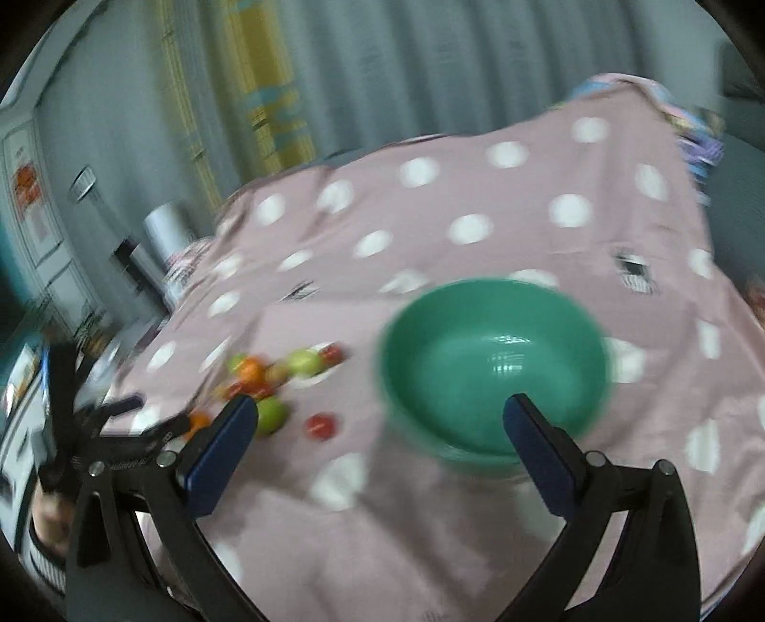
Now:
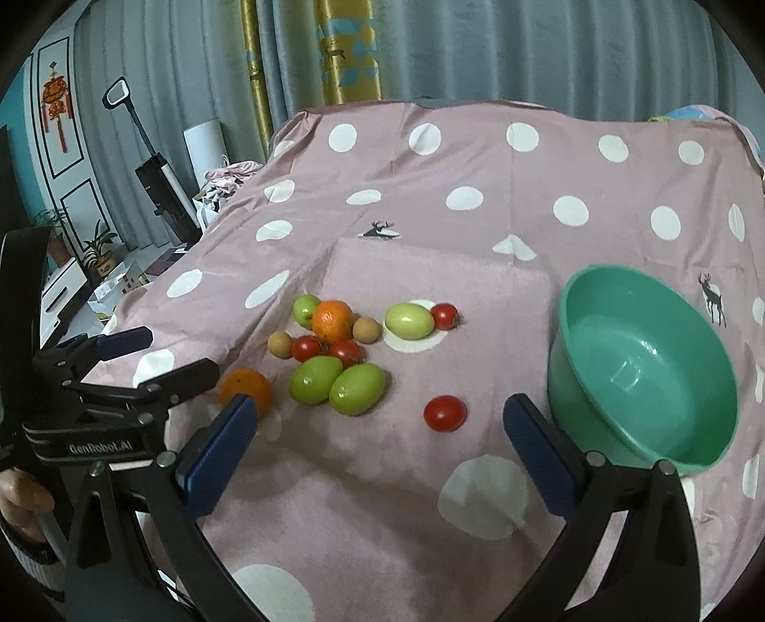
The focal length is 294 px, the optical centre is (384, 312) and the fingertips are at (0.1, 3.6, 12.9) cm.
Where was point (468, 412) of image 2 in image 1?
[341, 423]
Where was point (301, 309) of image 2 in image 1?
[234, 365]
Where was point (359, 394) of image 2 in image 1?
[265, 421]
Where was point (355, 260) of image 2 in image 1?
[273, 321]
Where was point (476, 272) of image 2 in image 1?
[363, 312]
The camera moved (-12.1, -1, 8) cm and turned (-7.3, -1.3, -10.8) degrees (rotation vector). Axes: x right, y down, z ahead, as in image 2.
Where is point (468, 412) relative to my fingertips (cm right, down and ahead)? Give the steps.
Match in image 1: (341, 423)
Lens distortion: too large to triangulate
Estimated depth ~ 21.3 cm
Right of the camera ~ 6.5 cm
Down from the camera ~ 7.7 cm
From the fingertips = (right, down, depth) - fingertips = (6.5, 7.7, 21.3) - (0.1, 3.6, 12.9) = (6.4, 4.1, 8.4) cm
If I closed now, would that point be between the fingertips? no
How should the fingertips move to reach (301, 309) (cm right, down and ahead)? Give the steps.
Match in image 1: (234, 365)
Lens distortion: too large to triangulate
Estimated depth ~ 29.9 cm
Right of the camera ~ -8.7 cm
Down from the camera ~ -0.4 cm
From the fingertips = (right, down, depth) - fingertips = (-8.7, -0.4, 29.9) - (0.1, 3.6, 12.9) = (-8.8, -4.0, 17.0) cm
If I closed now, would that point be between the fingertips? no
